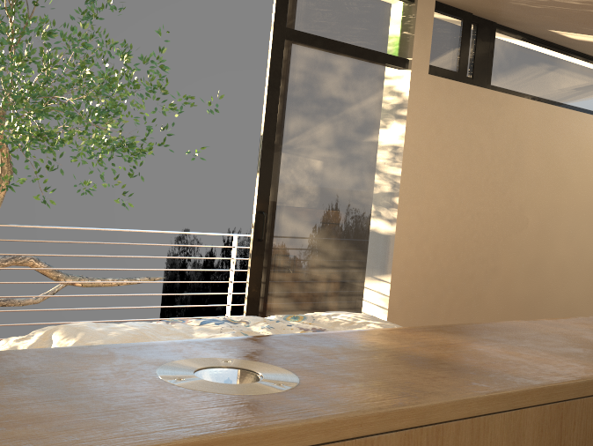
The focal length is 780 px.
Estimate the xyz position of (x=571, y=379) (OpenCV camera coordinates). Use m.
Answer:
(0.32, 0.18, 0.89)

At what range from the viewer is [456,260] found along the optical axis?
5.41m

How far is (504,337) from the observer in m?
1.14

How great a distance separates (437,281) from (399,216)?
602 mm

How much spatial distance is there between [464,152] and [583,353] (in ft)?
14.5

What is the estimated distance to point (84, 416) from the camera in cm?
61

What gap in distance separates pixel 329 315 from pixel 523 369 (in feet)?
8.25

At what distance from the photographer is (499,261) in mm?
5705

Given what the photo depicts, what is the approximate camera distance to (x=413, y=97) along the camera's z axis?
500 cm

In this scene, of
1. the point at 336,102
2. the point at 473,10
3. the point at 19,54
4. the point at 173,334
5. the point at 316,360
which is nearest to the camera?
the point at 316,360

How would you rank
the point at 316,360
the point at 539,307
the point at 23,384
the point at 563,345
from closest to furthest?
the point at 23,384 → the point at 316,360 → the point at 563,345 → the point at 539,307

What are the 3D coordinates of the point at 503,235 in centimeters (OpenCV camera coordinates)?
(154, 9, 571)

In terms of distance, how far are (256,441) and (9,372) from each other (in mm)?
252

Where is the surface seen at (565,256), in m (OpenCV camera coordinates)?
(2.18, 0.27, 6.22)

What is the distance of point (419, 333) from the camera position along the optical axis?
3.62ft

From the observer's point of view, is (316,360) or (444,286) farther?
(444,286)

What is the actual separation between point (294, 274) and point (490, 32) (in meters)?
2.37

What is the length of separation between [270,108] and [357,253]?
3.65 feet

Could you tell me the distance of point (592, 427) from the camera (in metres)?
0.92

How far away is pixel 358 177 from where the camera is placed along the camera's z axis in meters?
4.82

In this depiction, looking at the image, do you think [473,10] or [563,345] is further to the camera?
[473,10]

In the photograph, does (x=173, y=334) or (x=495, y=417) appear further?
(x=173, y=334)

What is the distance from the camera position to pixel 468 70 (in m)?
5.40
